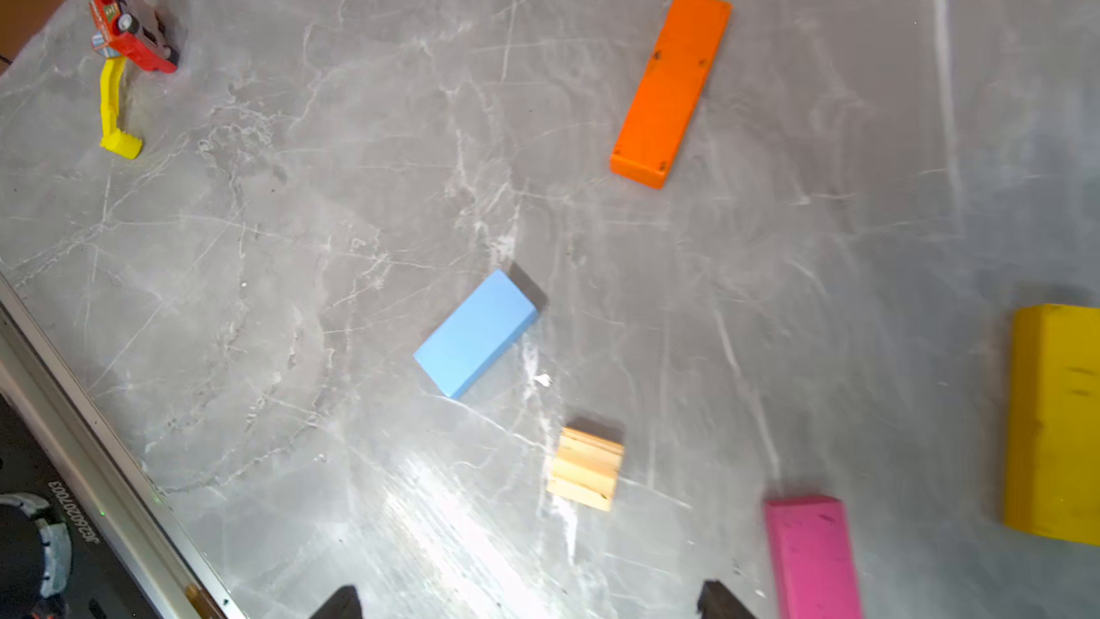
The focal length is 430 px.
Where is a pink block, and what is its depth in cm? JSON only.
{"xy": [810, 541], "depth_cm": 18.5}
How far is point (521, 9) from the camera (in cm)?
24.2
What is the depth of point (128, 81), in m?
0.274
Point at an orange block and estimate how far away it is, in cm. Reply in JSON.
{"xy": [694, 28], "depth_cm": 21.3}
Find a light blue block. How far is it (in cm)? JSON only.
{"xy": [496, 313], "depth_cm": 21.3}
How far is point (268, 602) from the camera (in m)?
0.231
